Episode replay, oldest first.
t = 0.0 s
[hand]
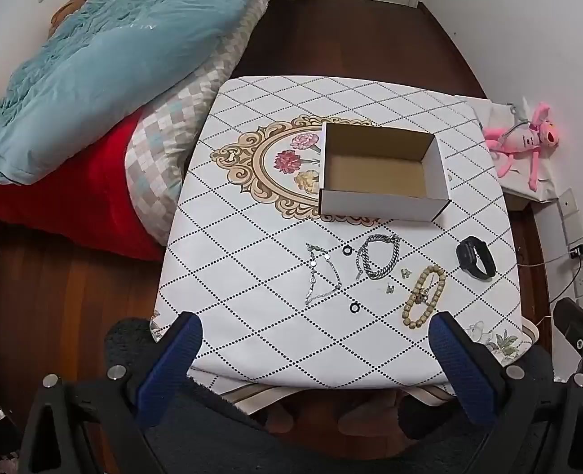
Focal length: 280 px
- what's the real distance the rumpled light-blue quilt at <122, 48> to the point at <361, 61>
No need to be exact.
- around 121 cm
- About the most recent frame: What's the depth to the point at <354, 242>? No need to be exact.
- around 38 cm
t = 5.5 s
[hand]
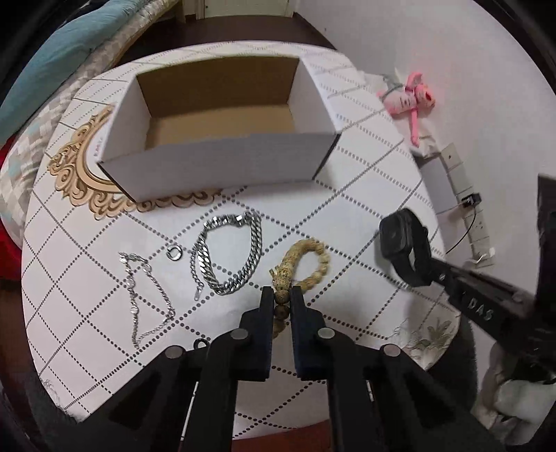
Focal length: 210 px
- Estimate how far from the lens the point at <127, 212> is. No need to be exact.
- around 16 cm
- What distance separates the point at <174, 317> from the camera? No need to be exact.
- around 15 cm
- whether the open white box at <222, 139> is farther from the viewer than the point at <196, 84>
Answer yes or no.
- no
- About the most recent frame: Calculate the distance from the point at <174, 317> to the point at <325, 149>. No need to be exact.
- around 18 cm
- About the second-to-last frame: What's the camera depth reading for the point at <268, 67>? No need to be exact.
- around 120 cm
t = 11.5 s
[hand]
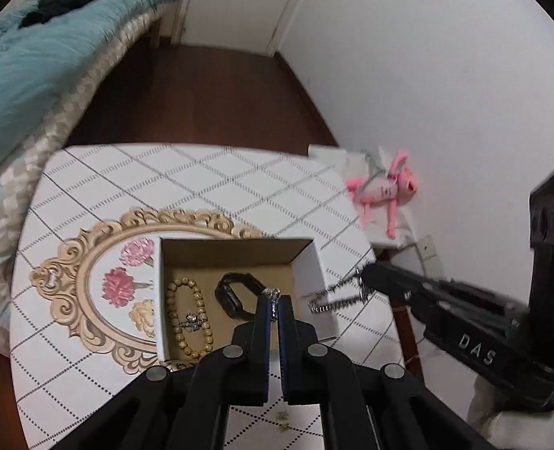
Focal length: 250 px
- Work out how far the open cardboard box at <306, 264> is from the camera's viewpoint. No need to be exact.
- around 30 cm
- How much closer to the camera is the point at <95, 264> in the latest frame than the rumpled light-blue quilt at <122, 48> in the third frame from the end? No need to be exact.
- 13 cm
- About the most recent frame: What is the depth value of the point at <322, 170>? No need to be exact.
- around 48 cm
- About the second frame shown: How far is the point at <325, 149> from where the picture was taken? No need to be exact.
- around 15 cm
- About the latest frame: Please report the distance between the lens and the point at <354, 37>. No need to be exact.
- around 100 cm
